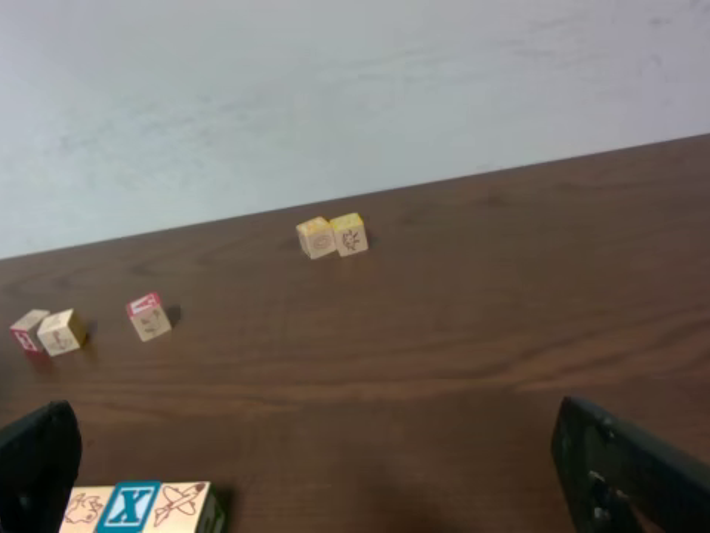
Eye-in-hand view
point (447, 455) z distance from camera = 280 mm.
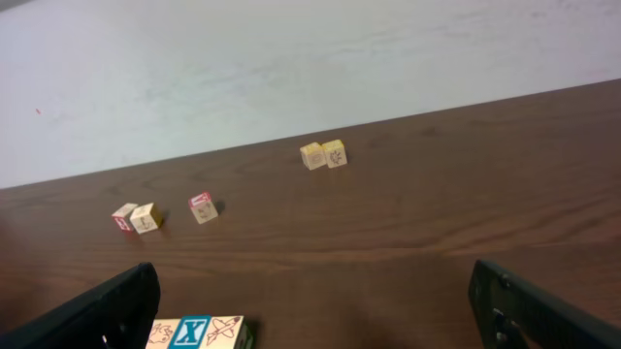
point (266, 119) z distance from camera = 611 mm.
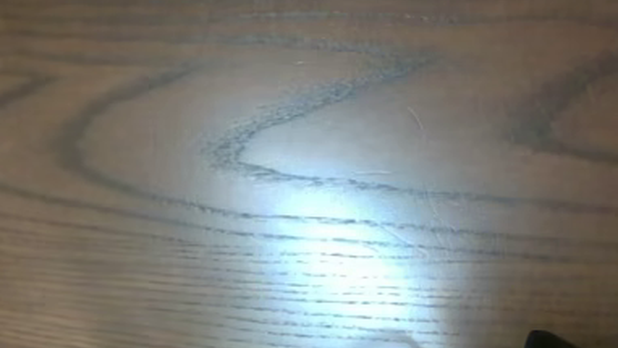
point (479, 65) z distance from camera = 231 mm.
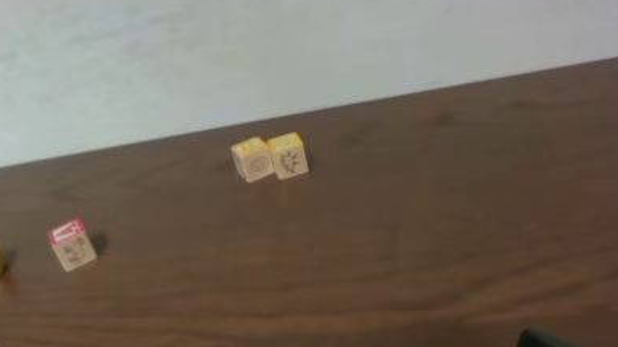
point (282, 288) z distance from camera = 361 mm.
